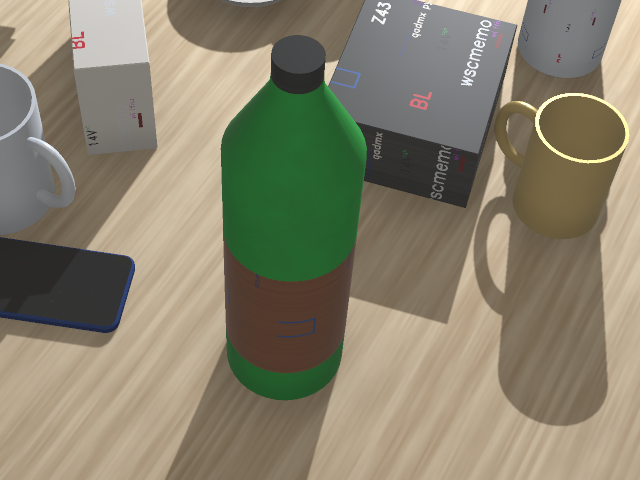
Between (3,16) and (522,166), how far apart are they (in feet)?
1.652

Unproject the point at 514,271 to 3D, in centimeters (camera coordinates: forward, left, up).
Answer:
(94.1, -15.7, -2.5)

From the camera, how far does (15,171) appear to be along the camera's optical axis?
889 mm

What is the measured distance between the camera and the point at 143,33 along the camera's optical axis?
3.073 ft

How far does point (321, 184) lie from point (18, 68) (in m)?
0.480

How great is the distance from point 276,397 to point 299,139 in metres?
0.266

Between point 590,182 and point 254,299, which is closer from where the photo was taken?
point 254,299

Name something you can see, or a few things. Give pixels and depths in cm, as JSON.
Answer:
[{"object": "bottle", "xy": [290, 226], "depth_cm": 69.1}, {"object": "mug", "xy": [26, 158], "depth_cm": 88.9}]

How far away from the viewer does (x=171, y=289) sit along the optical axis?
0.915 metres

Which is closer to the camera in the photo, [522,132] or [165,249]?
[165,249]

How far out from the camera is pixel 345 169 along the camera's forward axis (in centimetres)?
67.9

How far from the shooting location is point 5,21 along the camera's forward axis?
1084 mm

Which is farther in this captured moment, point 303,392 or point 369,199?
point 369,199

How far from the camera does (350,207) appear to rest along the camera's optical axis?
704mm

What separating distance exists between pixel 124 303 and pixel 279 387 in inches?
5.71

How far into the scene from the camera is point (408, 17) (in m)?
1.012

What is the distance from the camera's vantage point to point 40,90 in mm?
1034

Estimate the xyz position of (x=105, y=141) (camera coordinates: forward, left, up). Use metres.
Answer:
(0.981, 0.181, 0.083)
